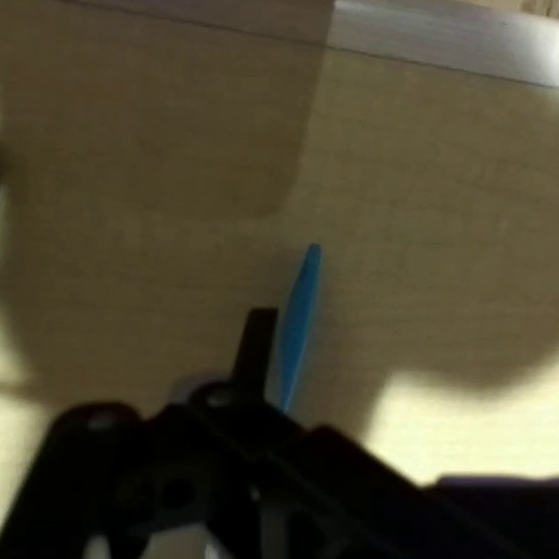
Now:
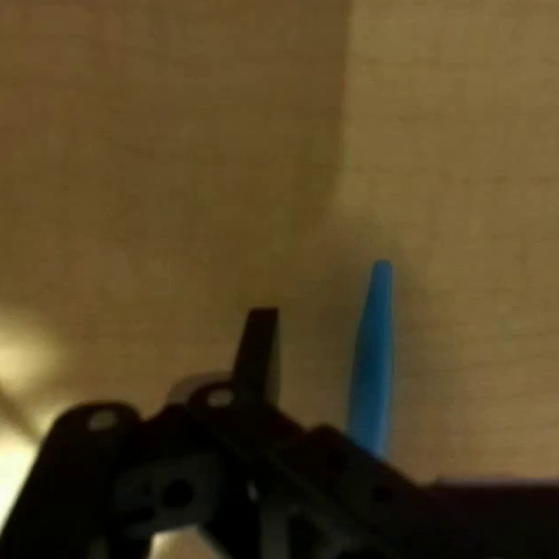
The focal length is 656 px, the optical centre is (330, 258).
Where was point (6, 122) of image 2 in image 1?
[70, 117]
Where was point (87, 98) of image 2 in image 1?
[131, 110]
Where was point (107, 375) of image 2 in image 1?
[108, 304]
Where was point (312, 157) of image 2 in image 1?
[277, 172]
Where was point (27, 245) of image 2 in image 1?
[68, 203]
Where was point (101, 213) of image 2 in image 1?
[126, 188]
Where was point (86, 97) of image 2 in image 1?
[130, 109]
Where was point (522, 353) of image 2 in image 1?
[396, 321]
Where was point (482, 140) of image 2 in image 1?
[387, 177]
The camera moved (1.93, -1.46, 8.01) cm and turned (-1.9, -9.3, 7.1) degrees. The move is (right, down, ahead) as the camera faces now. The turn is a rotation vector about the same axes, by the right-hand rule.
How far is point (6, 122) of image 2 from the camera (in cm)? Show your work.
In image 1: (70, 117)
Lens distortion: small
Without the rotation = (70, 117) rotated by (1.9, 9.3, -7.1) degrees = (169, 127)
Disparity in x = 169 - 6 = 163 px
Pixels from centre = 169 - 330 = -161 px
Depth = (focal length × move right - pixels from centre × move ahead) / disparity = (656 × 1.93 - (-161) × 8.01) / 163 = (1266.08 - (-1289.61)) / 163 = 2555.69 / 163 = 15.7 cm
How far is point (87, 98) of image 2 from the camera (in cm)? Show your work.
In image 1: (131, 110)
Lens distortion: small
Without the rotation = (131, 110) rotated by (1.9, 9.3, -7.1) degrees = (224, 111)
Disparity in x = 224 - 87 = 137 px
Pixels from centre = 224 - 330 = -106 px
Depth = (focal length × move right - pixels from centre × move ahead) / disparity = (656 × 1.93 - (-106) × 8.01) / 137 = (1266.08 - (-849.06)) / 137 = 2115.14 / 137 = 15.4 cm
